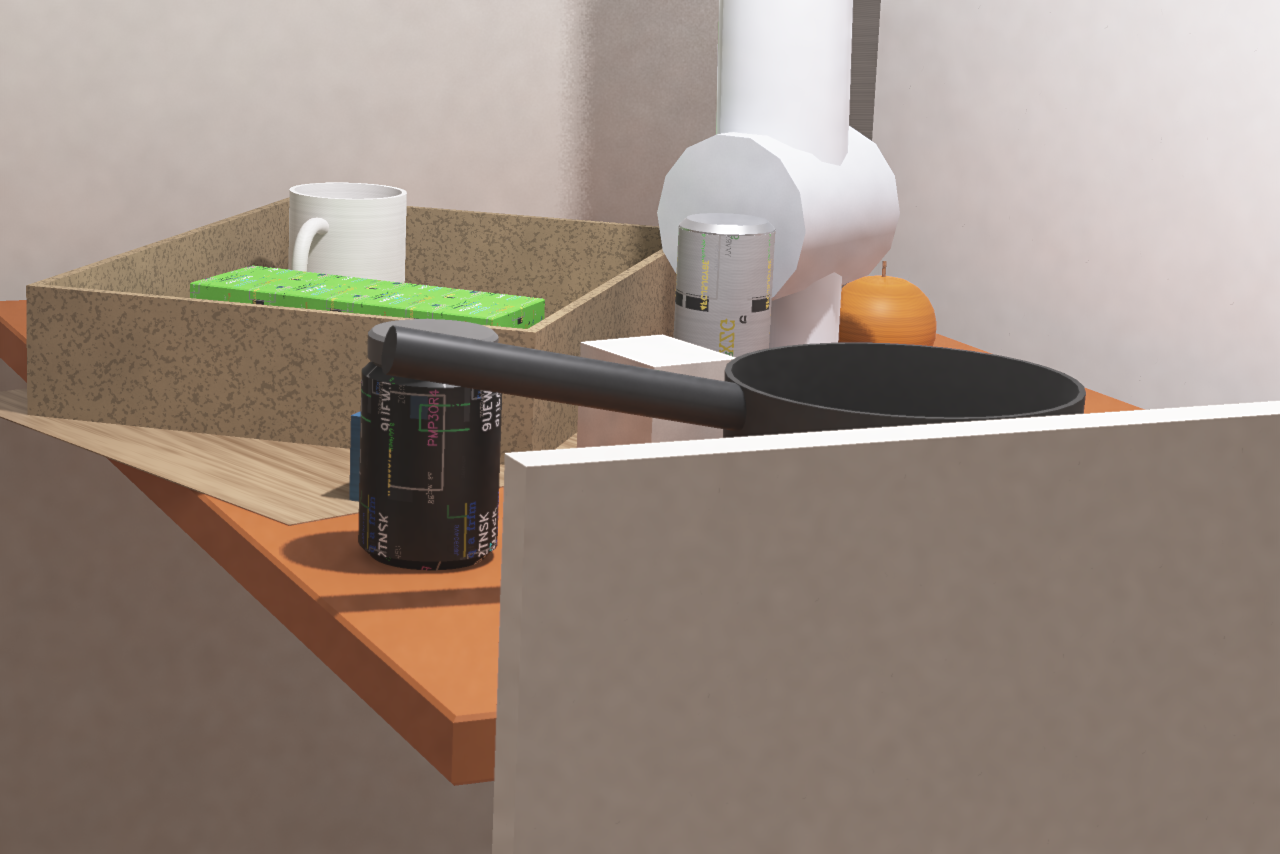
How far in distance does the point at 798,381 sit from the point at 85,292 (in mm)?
426

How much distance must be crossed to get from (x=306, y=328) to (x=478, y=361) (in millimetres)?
308

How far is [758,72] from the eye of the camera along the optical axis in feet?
4.877

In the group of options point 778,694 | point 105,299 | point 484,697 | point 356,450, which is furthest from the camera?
point 105,299

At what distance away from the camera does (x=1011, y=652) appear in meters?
1.036

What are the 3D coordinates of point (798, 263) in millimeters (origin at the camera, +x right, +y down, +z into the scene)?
(89, -91, 1473)

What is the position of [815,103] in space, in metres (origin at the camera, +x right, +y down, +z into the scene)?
(0.099, -0.183, 1.490)

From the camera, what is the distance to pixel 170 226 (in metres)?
1.925

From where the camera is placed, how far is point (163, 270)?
1.649 meters

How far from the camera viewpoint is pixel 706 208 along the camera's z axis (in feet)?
4.926

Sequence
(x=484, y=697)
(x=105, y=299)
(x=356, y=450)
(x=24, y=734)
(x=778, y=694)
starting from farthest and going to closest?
(x=24, y=734), (x=105, y=299), (x=356, y=450), (x=484, y=697), (x=778, y=694)

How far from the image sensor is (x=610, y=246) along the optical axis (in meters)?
1.807

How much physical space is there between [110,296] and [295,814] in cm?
70.9

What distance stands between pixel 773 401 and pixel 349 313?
34.0 centimetres

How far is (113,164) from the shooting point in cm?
189.7

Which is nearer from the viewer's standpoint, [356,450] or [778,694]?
[778,694]

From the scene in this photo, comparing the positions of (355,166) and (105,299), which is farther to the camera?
(355,166)

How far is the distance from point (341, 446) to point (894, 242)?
2.477 feet

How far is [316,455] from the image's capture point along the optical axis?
4.723 ft

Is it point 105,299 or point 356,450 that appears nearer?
point 356,450

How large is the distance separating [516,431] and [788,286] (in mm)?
181

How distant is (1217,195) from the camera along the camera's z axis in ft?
5.655

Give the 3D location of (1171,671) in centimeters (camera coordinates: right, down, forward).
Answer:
(21.6, 10.0, 107.3)
